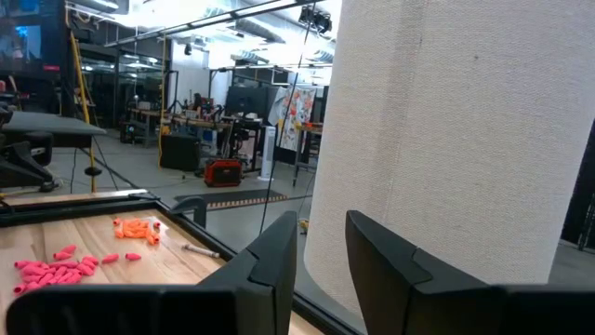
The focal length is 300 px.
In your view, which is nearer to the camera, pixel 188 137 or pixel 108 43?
pixel 188 137

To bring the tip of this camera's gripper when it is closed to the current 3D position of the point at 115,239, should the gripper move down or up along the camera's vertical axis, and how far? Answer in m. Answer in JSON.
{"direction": "down", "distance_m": 0.117}

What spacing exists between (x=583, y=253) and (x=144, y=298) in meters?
4.697

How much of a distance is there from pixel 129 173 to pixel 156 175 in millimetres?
304

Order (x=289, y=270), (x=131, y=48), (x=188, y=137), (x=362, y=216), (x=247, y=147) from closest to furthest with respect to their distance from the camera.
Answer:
1. (x=289, y=270)
2. (x=362, y=216)
3. (x=188, y=137)
4. (x=247, y=147)
5. (x=131, y=48)

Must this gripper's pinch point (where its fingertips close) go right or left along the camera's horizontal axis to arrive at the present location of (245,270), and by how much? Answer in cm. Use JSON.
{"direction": "left", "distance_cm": 2.1}

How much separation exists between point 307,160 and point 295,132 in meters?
0.486

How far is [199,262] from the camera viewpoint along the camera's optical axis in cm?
53.4

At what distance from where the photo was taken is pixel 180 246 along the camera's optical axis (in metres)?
0.583

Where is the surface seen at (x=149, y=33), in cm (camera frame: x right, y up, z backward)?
(-231.8, 214.2, -473.7)

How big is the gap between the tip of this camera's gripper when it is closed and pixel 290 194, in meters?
3.872

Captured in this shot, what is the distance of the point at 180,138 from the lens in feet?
13.439

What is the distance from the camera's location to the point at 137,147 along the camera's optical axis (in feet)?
16.627

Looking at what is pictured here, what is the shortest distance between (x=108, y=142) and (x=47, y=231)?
5.380m

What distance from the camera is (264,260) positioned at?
0.068 m

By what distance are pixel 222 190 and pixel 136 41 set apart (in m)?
2.958

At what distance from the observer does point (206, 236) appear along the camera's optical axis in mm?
601

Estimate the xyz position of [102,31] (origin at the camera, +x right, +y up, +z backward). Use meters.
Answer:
(-3.030, 2.155, -4.691)

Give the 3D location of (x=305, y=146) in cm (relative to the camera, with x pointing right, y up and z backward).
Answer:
(14.6, 33.5, -460.9)

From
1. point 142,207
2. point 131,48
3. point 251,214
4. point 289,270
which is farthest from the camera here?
point 131,48

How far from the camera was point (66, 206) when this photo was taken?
0.653m

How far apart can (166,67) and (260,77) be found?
1.495 meters

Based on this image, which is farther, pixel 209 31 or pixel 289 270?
pixel 209 31

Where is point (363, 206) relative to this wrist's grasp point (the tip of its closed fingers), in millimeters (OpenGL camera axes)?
(33, -5, -84)

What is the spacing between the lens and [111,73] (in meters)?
4.749

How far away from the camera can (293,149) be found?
4.732m

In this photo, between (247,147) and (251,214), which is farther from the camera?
(247,147)
